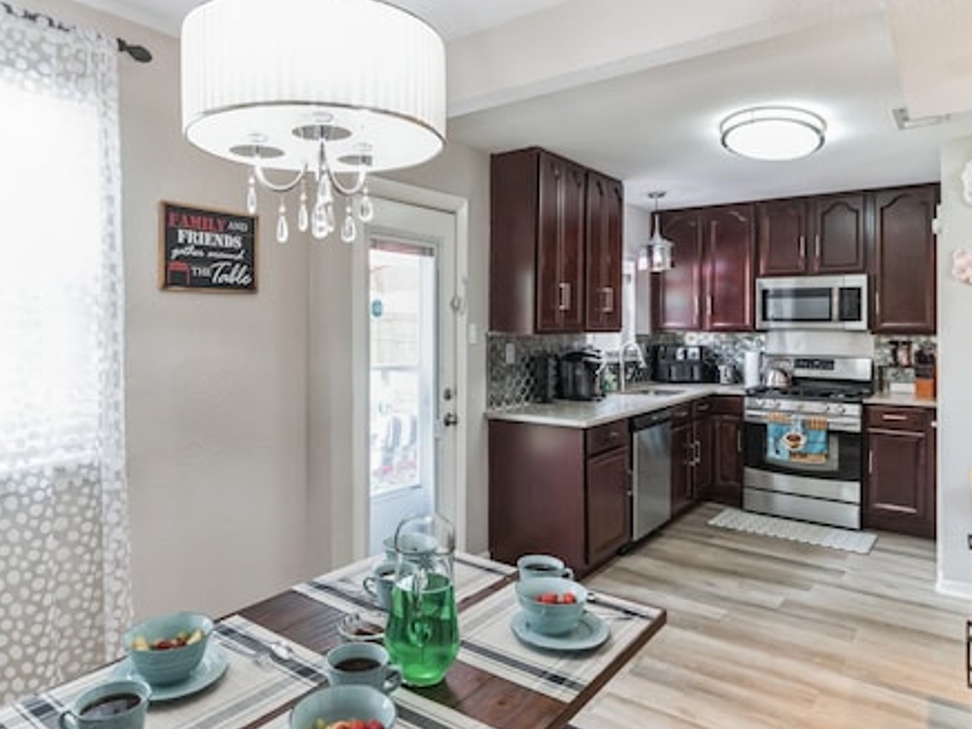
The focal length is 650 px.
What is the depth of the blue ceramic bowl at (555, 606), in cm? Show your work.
Edges: (518, 602), (586, 602)
Physical size: about 14.6 cm
Apparent size = 586 - 518 = 68 px
Depth = focal length * physical size / apparent size = 650 * 14.6 / 68 = 139.6 cm
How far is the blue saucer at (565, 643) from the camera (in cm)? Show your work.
Edges: (513, 633), (610, 631)
Physical size: about 20.7 cm
Apparent size = sqrt((610 - 513)^2 + (633 - 631)^2) = 97 px
Depth = focal length * physical size / apparent size = 650 * 20.7 / 97 = 138.7 cm
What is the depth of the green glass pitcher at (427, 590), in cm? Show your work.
Edges: (414, 516), (425, 687)
Physical size: about 32.3 cm
Apparent size = sqrt((425 - 414)^2 + (687 - 516)^2) = 171 px
Depth = focal length * physical size / apparent size = 650 * 32.3 / 171 = 122.8 cm
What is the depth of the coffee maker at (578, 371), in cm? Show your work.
Edges: (581, 348), (581, 401)
Physical size: about 35.1 cm
Apparent size = 401 - 348 = 53 px
Depth = focal length * physical size / apparent size = 650 * 35.1 / 53 = 430.5 cm
